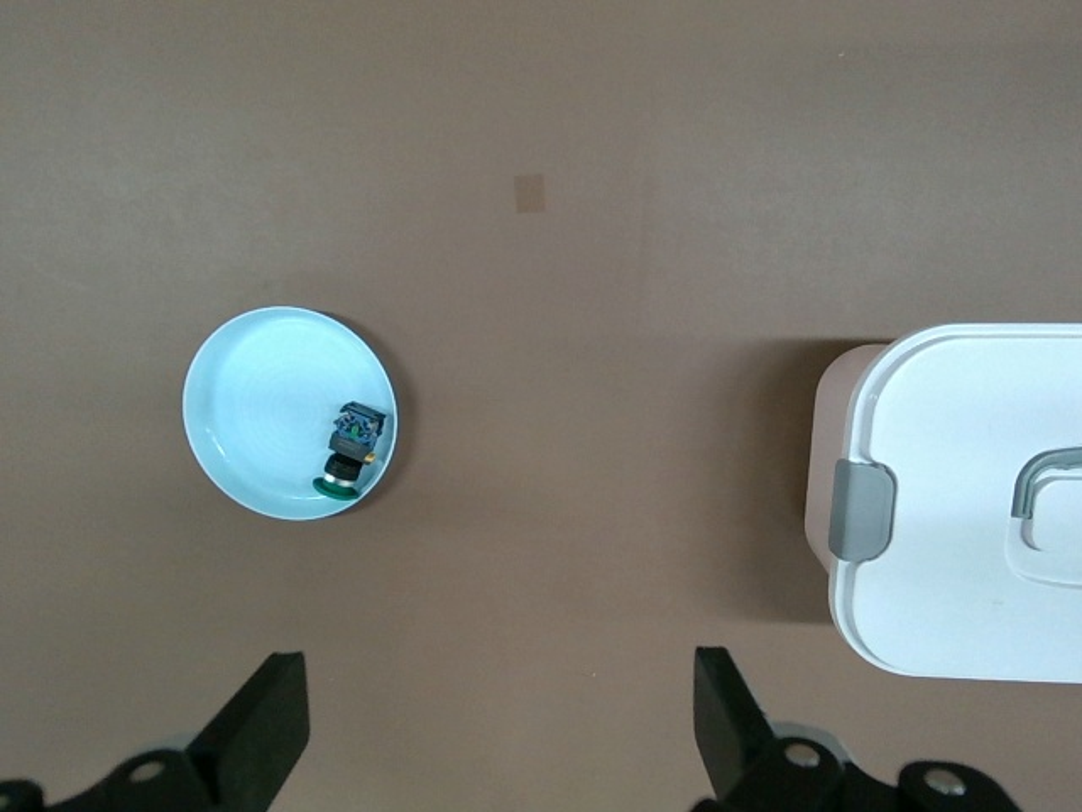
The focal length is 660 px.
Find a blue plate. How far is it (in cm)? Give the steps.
Location: (267, 384)
Edge pixels: (212, 335), (369, 492)
Span in the image = √((369 − 212)² + (492 − 335)²) = 222 px
Actual span ≈ 18.8 cm
Distance = focal length × actual span / span in the image = 660 × 18.8 / 222 = 55.9 cm
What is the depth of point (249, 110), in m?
0.534
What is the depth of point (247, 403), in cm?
57.6
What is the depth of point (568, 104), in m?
0.524
